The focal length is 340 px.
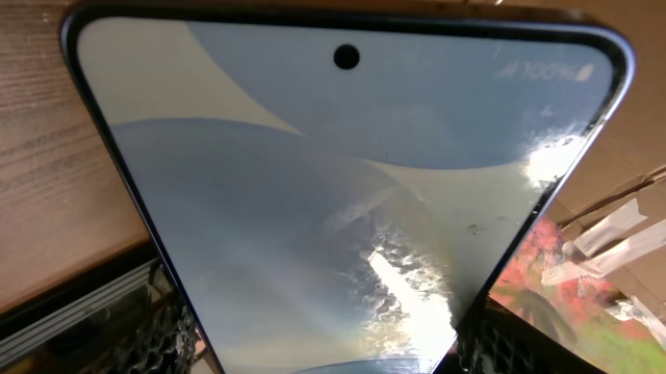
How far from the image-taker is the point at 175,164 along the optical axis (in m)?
0.059

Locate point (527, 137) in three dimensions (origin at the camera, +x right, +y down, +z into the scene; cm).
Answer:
(3.2, -0.8, 5.6)

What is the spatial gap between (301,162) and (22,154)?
0.172 metres

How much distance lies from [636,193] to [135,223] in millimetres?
950

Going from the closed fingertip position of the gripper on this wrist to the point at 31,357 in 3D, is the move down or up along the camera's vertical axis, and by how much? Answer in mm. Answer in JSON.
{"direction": "down", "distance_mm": 119}

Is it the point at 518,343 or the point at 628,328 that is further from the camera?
the point at 628,328

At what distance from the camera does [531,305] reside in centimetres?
101.2

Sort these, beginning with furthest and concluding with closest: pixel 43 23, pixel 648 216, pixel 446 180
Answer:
pixel 648 216 → pixel 43 23 → pixel 446 180

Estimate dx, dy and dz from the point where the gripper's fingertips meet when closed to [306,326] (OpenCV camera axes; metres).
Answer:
(-0.007, 0.004, -0.003)

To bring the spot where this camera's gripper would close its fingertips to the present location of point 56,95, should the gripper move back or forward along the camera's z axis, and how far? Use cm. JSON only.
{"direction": "forward", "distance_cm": 5.0}

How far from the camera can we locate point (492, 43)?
0.153ft

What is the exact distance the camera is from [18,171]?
0.537 ft

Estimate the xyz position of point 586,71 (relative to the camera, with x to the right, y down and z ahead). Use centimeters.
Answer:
(3.7, -1.7, 4.9)

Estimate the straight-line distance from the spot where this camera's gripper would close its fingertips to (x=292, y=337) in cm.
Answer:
1.4

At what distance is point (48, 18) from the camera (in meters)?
0.120

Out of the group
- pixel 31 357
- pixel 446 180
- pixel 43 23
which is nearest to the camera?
pixel 446 180

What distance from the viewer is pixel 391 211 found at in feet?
0.214

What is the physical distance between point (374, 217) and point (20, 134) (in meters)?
0.172

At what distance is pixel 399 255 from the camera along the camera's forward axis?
0.073 m

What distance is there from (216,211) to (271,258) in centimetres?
1.6

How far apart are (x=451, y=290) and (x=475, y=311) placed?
12mm

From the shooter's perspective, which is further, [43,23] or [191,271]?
[43,23]

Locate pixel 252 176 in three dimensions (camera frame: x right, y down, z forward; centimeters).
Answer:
(-1.5, -0.2, 6.1)

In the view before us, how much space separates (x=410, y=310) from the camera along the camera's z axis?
86 millimetres

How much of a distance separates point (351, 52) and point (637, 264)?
1050 mm

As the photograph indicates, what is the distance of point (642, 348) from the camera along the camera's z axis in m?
0.858

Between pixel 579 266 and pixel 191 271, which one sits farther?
pixel 579 266
